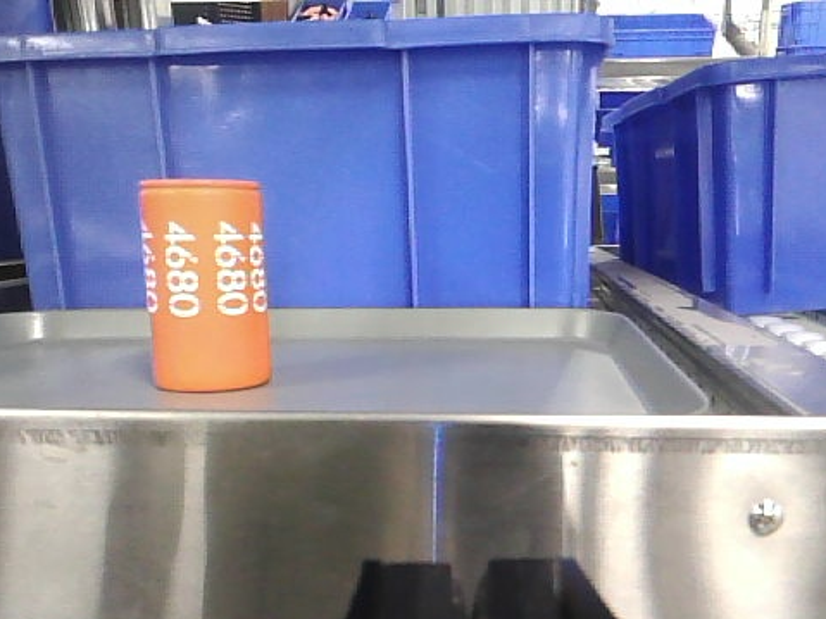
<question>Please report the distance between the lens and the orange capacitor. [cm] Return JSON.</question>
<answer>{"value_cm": 32.7}</answer>
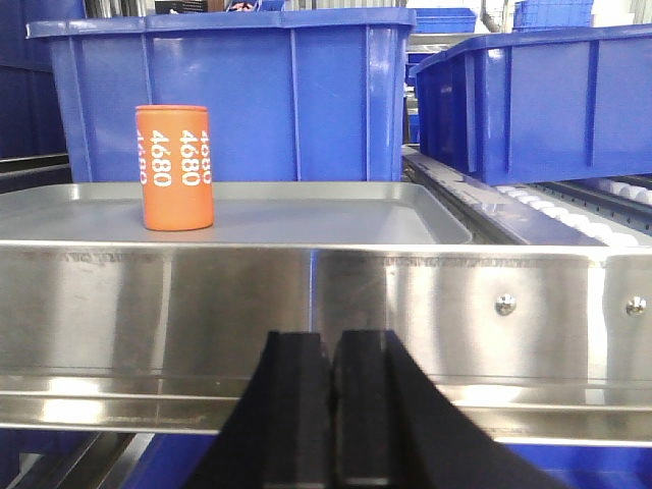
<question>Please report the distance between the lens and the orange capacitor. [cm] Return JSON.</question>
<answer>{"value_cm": 32.8}</answer>
